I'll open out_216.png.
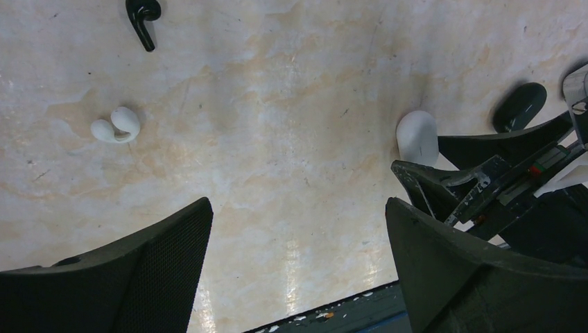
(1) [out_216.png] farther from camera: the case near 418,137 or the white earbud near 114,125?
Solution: The case
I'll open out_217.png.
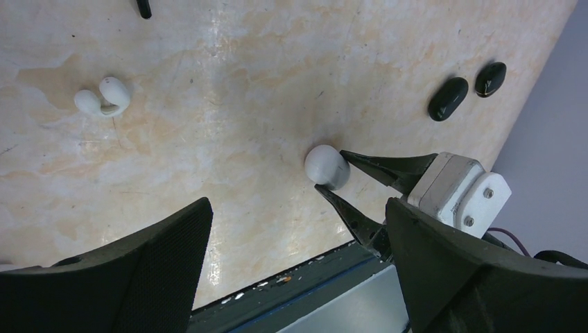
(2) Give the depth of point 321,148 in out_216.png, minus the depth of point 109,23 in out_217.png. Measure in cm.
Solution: 10.2 cm
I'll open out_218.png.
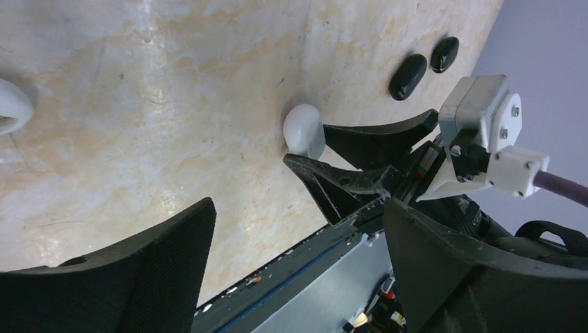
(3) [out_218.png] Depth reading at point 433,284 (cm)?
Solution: About 9.3 cm
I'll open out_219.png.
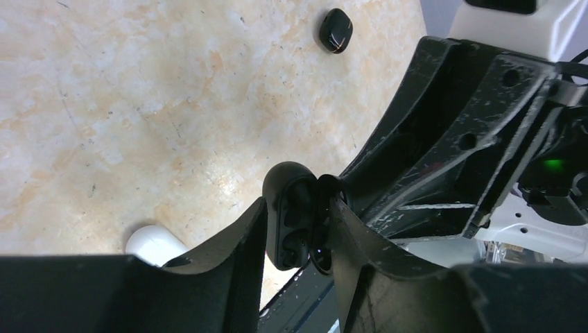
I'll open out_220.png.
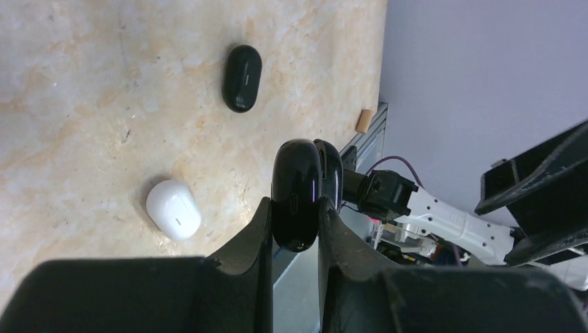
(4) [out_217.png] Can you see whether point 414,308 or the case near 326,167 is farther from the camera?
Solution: The case near 326,167
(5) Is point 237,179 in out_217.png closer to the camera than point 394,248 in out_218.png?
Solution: No
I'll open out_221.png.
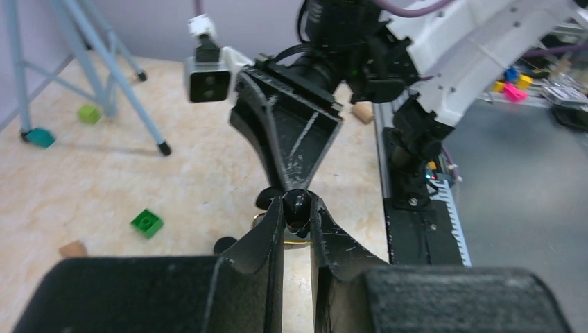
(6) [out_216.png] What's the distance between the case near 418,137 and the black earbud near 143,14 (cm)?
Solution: About 24.3 cm
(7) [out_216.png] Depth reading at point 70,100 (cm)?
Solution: About 18.3 cm
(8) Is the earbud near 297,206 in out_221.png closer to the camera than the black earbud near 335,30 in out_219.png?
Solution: Yes
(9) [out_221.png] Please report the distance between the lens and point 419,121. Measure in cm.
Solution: About 46.1 cm
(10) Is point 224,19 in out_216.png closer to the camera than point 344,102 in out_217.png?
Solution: Yes
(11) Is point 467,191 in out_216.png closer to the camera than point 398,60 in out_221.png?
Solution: Yes
